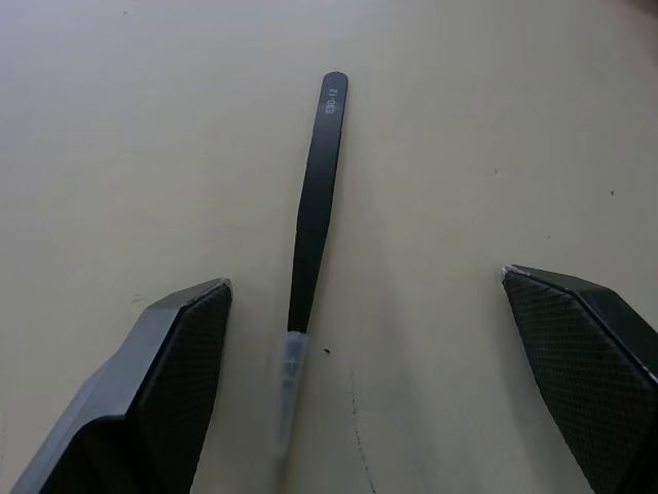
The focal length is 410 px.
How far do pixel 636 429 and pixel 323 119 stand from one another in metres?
0.109

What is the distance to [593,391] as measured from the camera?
0.221 ft

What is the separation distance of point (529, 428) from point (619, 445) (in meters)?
0.029

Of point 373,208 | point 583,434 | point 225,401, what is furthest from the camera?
point 373,208

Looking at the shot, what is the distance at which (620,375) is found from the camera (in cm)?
6.1

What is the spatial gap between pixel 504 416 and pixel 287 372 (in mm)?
50

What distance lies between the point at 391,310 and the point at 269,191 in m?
0.049

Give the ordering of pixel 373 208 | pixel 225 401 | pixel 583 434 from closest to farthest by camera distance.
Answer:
pixel 583 434, pixel 225 401, pixel 373 208

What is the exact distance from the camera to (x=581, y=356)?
7.1 centimetres

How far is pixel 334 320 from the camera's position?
0.331 feet

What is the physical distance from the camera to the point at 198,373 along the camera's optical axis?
3.03 inches

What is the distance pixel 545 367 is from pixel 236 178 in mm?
93

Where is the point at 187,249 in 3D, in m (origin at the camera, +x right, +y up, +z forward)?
(-0.038, -0.001, 0.110)

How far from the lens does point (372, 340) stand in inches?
3.89

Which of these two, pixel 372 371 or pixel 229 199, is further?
pixel 229 199

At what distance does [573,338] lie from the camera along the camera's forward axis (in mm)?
73

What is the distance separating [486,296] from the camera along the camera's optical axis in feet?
0.343

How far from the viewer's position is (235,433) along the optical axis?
0.087m

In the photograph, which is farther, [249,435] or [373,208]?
[373,208]

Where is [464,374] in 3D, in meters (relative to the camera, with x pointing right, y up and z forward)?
(0.032, -0.030, 0.095)

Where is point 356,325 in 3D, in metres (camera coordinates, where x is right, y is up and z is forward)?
(0.007, -0.020, 0.101)

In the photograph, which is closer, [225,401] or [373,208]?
[225,401]

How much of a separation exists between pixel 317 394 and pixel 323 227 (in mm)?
43
